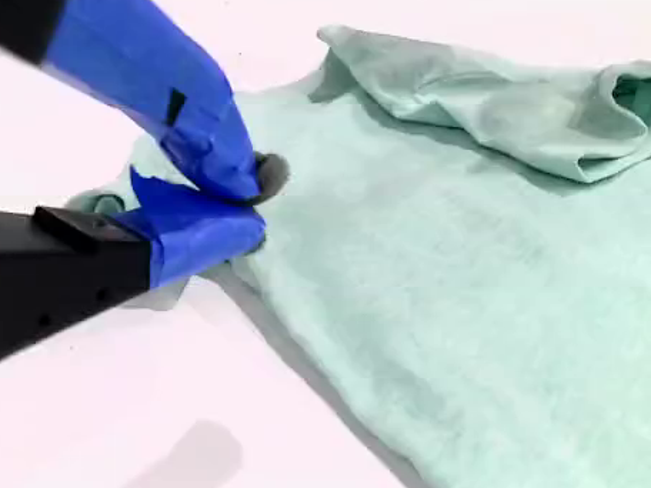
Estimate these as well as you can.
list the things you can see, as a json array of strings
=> ["black gripper with blue-taped fingers", "mint green fabric", "white surface"]
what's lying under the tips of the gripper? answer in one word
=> fabric
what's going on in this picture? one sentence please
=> a black gripper with blue tape on its fingers is at the edge of a pale mint green piece of fabric, partly folded over, on a white surface.
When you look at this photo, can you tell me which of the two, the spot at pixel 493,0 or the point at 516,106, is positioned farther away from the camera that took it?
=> spot at pixel 493,0
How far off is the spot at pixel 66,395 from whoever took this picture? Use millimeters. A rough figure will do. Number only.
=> 147
